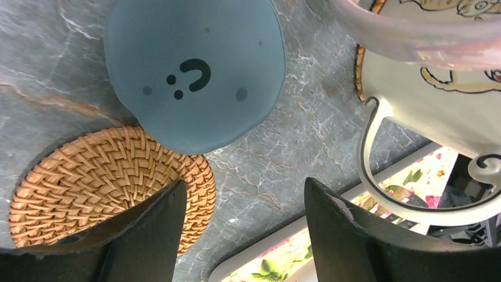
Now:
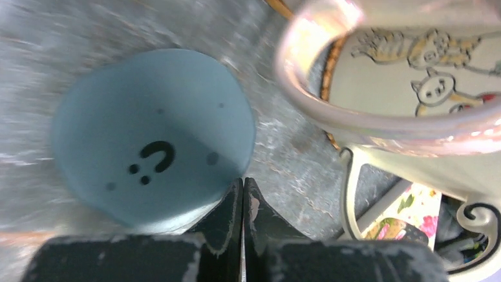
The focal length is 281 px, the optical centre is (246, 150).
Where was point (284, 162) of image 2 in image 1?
[311, 101]
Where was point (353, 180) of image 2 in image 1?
[373, 130]
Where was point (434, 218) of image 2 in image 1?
[436, 198]
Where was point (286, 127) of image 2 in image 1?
[320, 66]
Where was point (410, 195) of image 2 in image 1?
[419, 170]
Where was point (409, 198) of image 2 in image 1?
[417, 173]
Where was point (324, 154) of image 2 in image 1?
[349, 105]
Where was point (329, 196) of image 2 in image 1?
[344, 148]
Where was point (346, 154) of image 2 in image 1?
[372, 103]
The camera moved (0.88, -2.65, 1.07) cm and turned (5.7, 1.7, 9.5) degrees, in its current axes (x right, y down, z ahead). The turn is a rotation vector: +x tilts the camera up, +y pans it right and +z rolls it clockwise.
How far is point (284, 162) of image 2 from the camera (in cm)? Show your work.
Same point in image 1: (311, 101)
Lens distortion: small
Corrected for the turn = (311, 101) rotated by (-5.7, -1.7, -9.5) degrees = (295, 120)
Parallax in y = 120 - 162 = -42 px
Pixels from centre = 120 - 150 = -30 px
Depth = (focal length * move down - pixels from centre * move ahead) / parallax = (281 * (-2.65) - (-30) * 1.07) / (-42) = (-744.65 - (-32.1)) / (-42) = -712.55 / (-42) = 17.0 cm
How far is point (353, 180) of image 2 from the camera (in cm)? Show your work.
Same point in image 1: (373, 130)
Lens distortion: small
Corrected for the turn = (373, 130) rotated by (-5.7, -1.7, -9.5) degrees = (360, 138)
Parallax in y = 138 - 180 = -42 px
Pixels from centre = 138 - 150 = -12 px
Depth = (focal length * move down - pixels from centre * move ahead) / parallax = (281 * (-2.65) - (-12) * 1.07) / (-42) = (-744.65 - (-12.84)) / (-42) = -731.81 / (-42) = 17.4 cm
